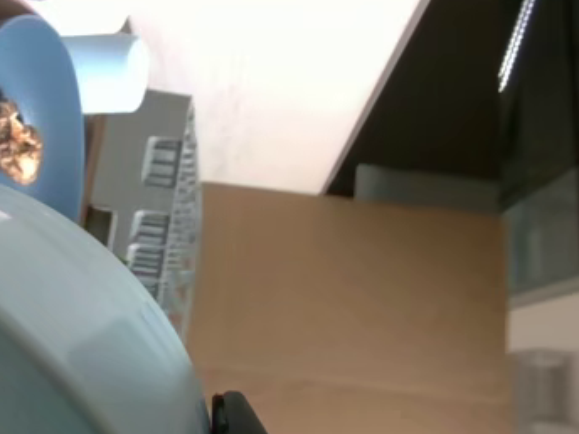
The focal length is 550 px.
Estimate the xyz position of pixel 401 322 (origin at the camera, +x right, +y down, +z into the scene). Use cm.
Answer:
(22.9, 22.2, 119.9)

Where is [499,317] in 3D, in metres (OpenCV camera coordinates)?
(0.432, 0.211, 1.230)

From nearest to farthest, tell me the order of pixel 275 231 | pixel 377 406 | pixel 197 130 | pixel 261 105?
pixel 261 105, pixel 197 130, pixel 377 406, pixel 275 231

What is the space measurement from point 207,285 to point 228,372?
188mm

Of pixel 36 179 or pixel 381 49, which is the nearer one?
pixel 36 179

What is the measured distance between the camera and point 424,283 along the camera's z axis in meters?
1.235

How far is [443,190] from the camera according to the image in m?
1.319

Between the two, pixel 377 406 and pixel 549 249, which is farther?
pixel 549 249

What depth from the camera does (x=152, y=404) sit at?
0.224 ft

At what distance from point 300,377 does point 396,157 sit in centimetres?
54.1

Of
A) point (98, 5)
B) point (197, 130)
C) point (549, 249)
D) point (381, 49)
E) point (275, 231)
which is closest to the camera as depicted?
point (98, 5)

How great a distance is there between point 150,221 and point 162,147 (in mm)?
94

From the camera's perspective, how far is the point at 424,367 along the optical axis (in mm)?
1173

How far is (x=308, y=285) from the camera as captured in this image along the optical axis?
1.201 meters

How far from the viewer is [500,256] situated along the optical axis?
1278 mm

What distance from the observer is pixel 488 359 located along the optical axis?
47.09 inches

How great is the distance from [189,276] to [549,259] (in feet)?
8.362

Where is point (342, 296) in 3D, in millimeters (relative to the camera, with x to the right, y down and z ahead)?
(108, 171, 1202)

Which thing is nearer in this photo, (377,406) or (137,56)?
(137,56)

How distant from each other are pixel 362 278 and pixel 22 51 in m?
0.992

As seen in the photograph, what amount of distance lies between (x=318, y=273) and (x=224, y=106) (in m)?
0.459

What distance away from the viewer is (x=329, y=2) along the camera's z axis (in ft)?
2.210

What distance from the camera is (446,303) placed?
1225mm
